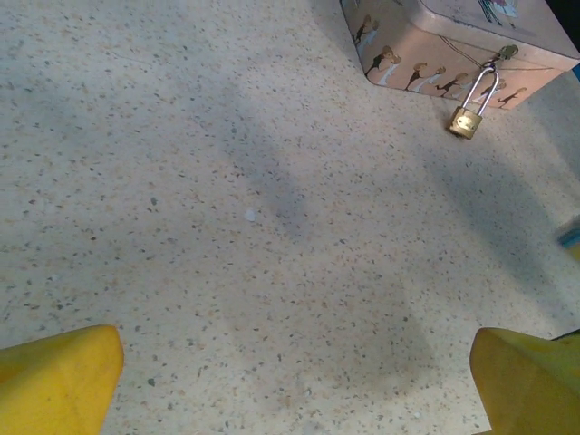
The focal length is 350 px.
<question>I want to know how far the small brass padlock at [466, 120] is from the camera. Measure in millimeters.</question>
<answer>Looks like 370 millimeters.</answer>
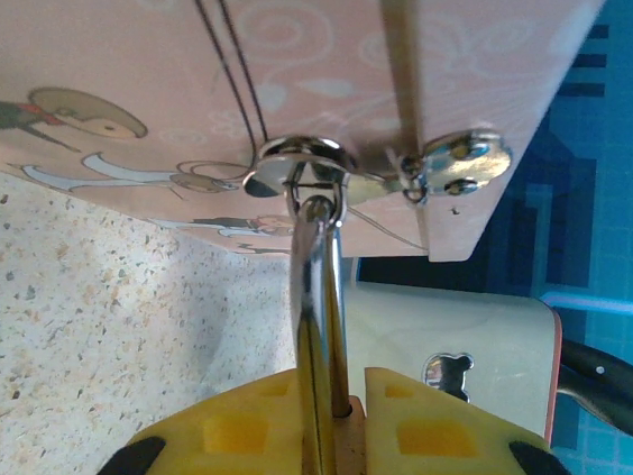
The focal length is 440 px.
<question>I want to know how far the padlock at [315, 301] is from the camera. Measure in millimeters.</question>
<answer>Looks like 62 millimeters.</answer>
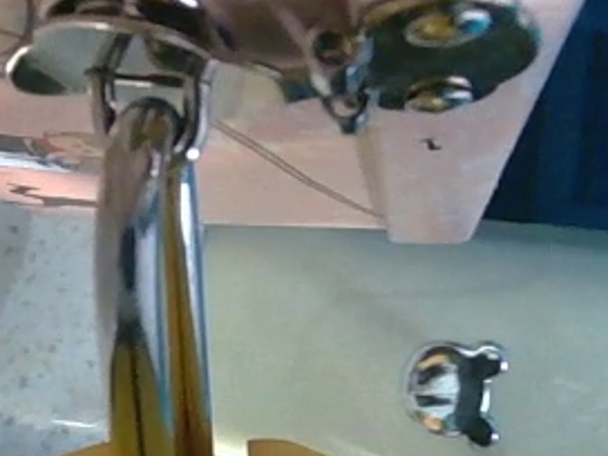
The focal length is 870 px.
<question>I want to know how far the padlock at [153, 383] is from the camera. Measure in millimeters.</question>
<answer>Looks like 59 millimeters.</answer>
